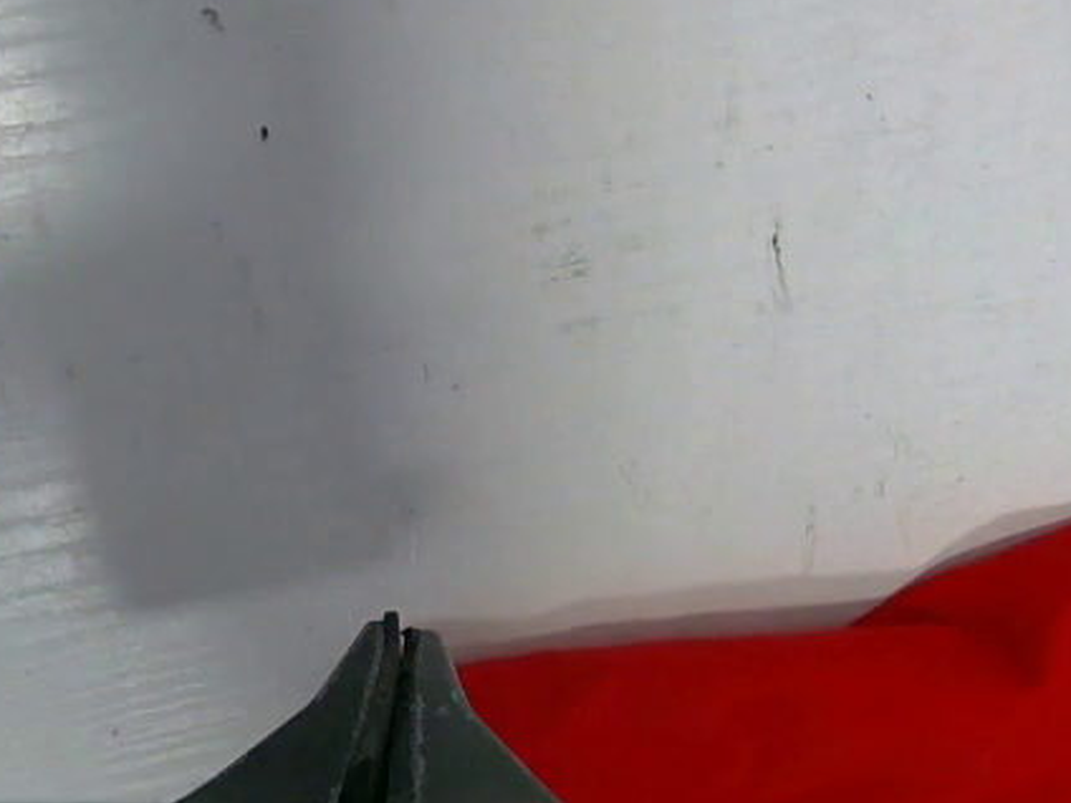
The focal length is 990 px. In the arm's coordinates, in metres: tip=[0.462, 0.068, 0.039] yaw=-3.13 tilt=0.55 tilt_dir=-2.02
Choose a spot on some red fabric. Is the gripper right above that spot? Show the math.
Red fabric: pixel (1036, 720)
Where the gripper would land: (375, 579)
Error right in the image ≈ 0.149 m
Error up in the image ≈ -0.050 m
Image right, in the arm's axes = (cos(yaw), sin(yaw)) = (cos(-3.13), sin(-3.13)) = (-1.000, -0.012)
Image up, in the arm's axes = (-sin(yaw), cos(yaw)) = (0.012, -1.000)
Move = error right · image right + error up · image up = 0.149 · (-1.000, -0.012) + (-0.050) · (0.012, -1.000) = (-0.150, 0.048) m
Goal = tip + move = (0.462, 0.068) + (-0.150, 0.048) = (0.312, 0.116) m
Distance to move = √((-0.150)² + 0.048²) = 0.157 m
Lined up (within 0.02 m)? 0.157 ≥ 0.02, so no
